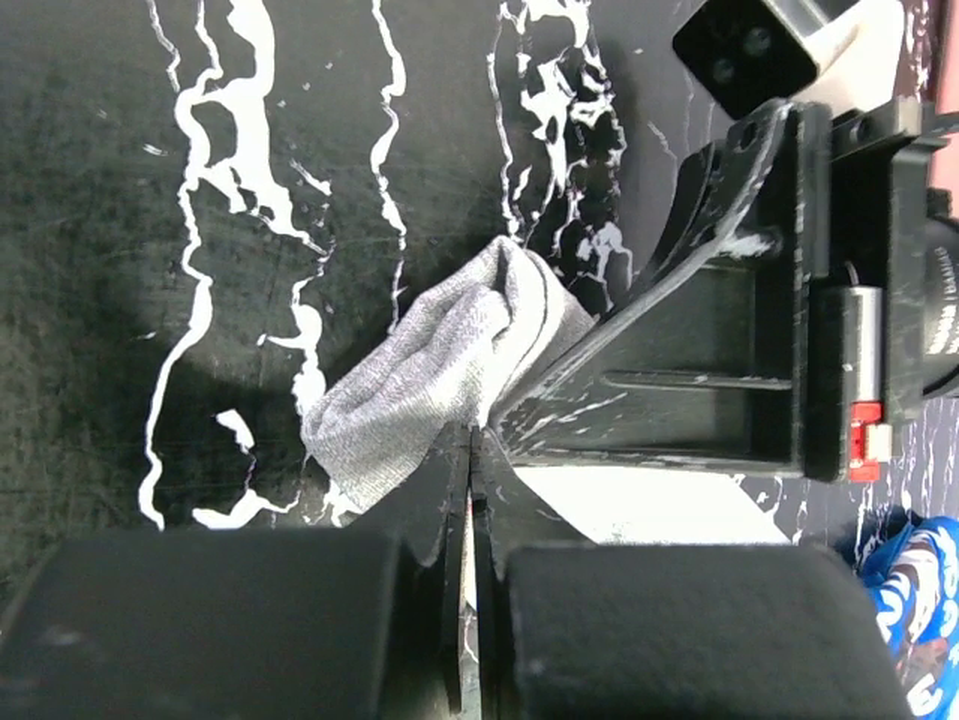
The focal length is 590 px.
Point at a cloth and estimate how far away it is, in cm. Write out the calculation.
Position in the image: (490, 326)
Opposite edges: (329, 473), (550, 271)
Size in the image = sqrt((550 - 329)^2 + (473 - 271)^2) = 299 px
Physical size: about 8.1 cm
Depth = focal length * physical size / size in the image = 590 * 8.1 / 299 = 16.0 cm
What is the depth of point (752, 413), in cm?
16.2
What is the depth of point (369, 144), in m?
0.15
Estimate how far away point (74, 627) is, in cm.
3.1
